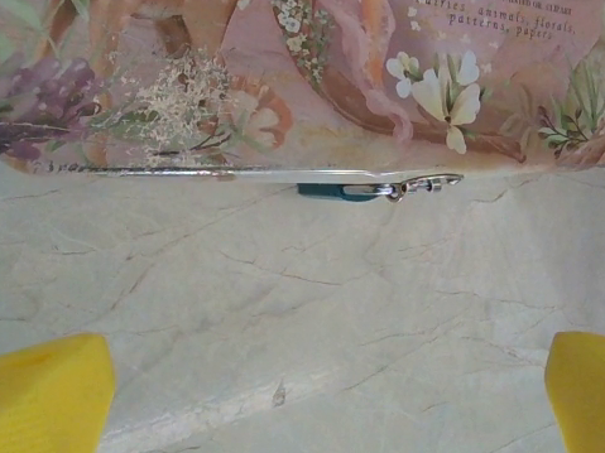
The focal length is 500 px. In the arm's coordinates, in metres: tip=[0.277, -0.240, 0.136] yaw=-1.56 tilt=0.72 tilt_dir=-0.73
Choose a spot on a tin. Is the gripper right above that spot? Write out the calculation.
Tin: pixel (308, 19)
Where the gripper would land: (173, 278)
Offset right in the picture ≈ 0.012 m
Offset up in the picture ≈ 0.077 m
Picture right, in the arm's axes = (cos(yaw), sin(yaw)) = (cos(-1.56), sin(-1.56)) = (0.011, -1.000)
Picture up, in the arm's axes = (-sin(yaw), cos(yaw)) = (1.000, 0.011)
Move = offset right × picture right + offset up × picture up = 0.012 × (0.011, -1.000) + 0.077 × (1.000, 0.011) = (0.077, -0.011) m
Target = tip + move = (0.277, -0.240) + (0.077, -0.011) = (0.354, -0.251) m
Distance to move = √(0.077² + (-0.011)²) = 0.078 m
Lined up (within 0.02 m)? 0.078 ≥ 0.02, so no
